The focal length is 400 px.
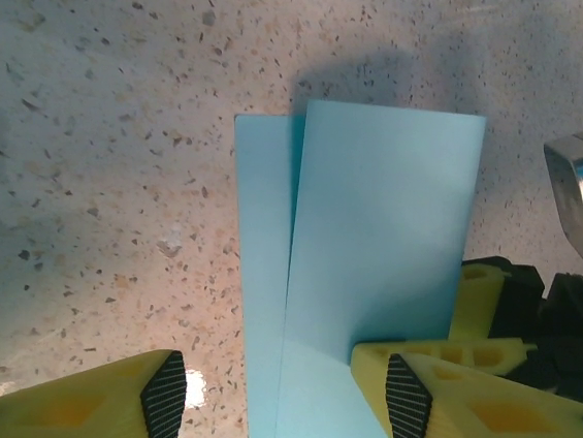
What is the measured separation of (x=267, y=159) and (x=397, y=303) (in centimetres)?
7.7

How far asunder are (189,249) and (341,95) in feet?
0.292

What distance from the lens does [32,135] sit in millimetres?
98

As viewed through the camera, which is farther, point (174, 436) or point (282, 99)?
point (282, 99)

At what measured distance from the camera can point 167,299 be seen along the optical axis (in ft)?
0.422

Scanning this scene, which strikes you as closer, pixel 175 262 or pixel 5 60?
pixel 5 60

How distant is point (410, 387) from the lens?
0.078 metres

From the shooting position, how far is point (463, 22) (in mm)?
221

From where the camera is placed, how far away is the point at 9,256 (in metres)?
0.098

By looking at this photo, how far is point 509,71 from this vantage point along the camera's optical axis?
0.871ft

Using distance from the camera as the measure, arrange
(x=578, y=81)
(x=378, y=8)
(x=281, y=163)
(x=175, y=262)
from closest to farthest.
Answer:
(x=175, y=262), (x=281, y=163), (x=378, y=8), (x=578, y=81)

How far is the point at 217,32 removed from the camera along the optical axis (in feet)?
0.417

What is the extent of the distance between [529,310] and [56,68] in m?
0.195

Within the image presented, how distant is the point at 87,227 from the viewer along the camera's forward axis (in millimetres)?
109

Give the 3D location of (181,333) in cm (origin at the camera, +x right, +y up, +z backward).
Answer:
(-3.7, -3.8, -13.3)

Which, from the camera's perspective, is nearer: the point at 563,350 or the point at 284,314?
the point at 563,350

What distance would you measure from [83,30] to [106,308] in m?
0.076

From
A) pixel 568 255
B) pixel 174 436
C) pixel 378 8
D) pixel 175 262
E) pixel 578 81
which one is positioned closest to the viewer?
pixel 174 436

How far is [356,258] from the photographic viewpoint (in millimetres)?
156

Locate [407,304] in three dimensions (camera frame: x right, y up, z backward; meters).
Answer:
(0.046, -0.034, -0.162)

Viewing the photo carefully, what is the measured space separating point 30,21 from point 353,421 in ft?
0.592

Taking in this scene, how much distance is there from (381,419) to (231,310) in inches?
2.73

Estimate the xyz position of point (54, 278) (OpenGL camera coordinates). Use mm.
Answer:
(-64, -16, -106)
